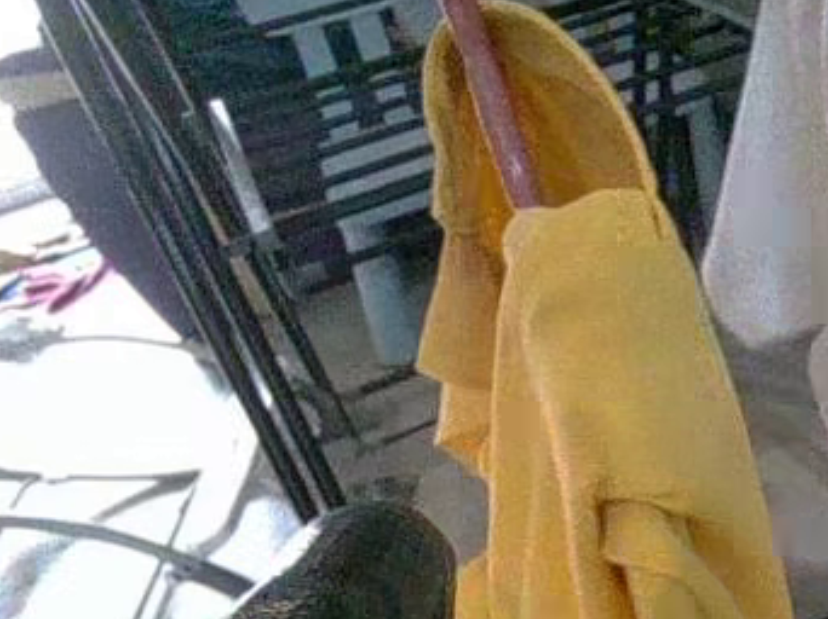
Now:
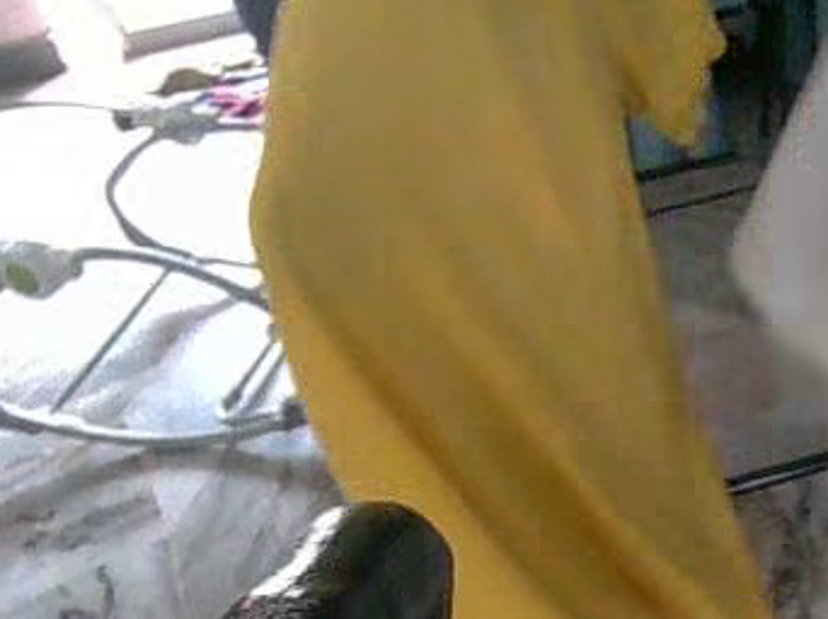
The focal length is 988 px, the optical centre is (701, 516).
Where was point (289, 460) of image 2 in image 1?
out of view
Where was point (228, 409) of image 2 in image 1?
out of view
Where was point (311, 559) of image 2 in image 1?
on the gripper
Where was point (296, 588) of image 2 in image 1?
on the gripper
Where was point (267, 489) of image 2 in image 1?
out of view
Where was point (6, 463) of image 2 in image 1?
out of view
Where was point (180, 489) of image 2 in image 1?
out of view
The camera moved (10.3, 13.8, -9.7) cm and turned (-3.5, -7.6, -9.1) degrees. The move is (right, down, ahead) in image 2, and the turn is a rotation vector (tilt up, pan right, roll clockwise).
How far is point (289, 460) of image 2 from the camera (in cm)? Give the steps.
Same point in image 1: out of view, so can't triangulate
Estimated depth ≈ 118.9 cm
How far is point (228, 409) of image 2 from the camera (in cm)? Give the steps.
Same point in image 1: out of view, so can't triangulate
Estimated depth ≈ 126.8 cm
